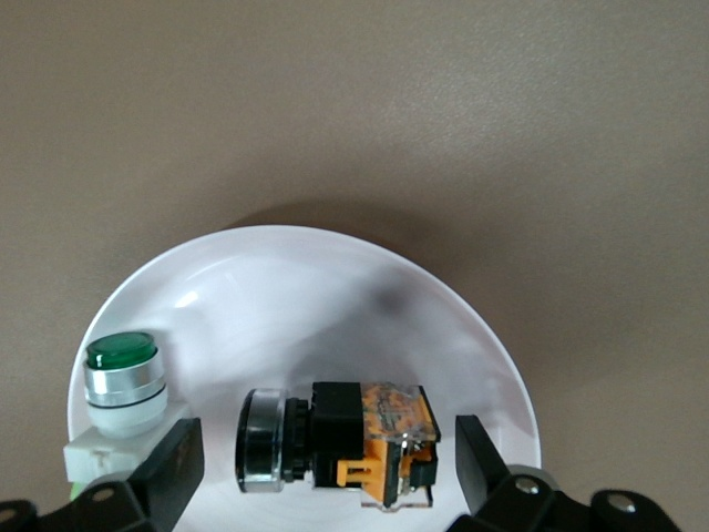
Query: distance from camera to the surface at (485, 480) in cm?
Result: 11.4 cm
Query: distance from camera to the surface at (304, 306) in cm?
Result: 16.7 cm
Query: distance from camera to the surface at (402, 159) in cm?
Result: 15.4 cm
Query: distance from camera to the surface at (390, 469) in cm?
Result: 13.9 cm
Query: distance from camera to the surface at (235, 264) in cm?
Result: 16.2 cm
Query: distance from camera to the surface at (206, 364) in cm?
Result: 17.8 cm
Query: How far does the camera sit from the surface at (374, 64) in cm?
Result: 14.8 cm
